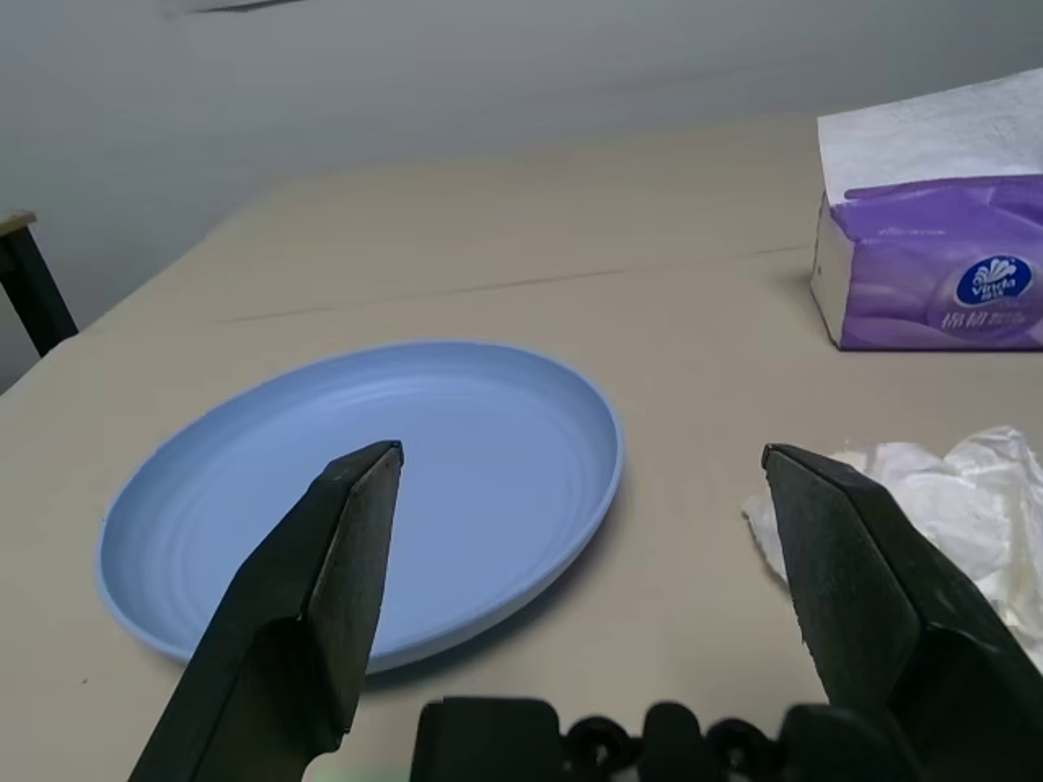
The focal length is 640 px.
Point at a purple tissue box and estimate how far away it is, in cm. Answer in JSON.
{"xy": [924, 264], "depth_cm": 28.4}
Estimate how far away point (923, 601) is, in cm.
7.6
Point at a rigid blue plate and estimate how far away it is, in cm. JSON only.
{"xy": [512, 440], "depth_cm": 26.4}
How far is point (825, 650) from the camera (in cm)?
9.5
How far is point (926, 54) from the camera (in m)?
1.265
